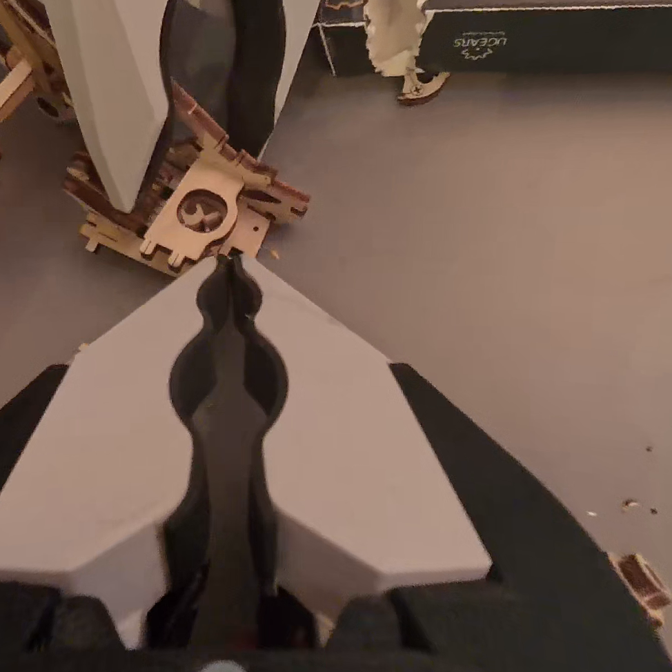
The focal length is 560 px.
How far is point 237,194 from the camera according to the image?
144mm

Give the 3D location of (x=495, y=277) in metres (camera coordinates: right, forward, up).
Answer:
(0.039, 0.157, 0.016)

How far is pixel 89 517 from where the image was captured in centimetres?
6.5

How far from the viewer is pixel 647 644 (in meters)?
0.067

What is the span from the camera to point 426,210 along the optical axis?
0.161m

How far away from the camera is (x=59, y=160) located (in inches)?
6.46

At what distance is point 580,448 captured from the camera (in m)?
0.148

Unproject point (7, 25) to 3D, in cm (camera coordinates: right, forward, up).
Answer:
(-7.9, 11.7, 7.5)

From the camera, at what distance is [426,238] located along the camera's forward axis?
0.159 metres

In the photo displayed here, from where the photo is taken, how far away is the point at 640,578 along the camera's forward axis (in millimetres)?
120

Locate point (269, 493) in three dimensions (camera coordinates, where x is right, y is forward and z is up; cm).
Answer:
(-1.0, 7.3, -2.0)

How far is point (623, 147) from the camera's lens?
164 mm
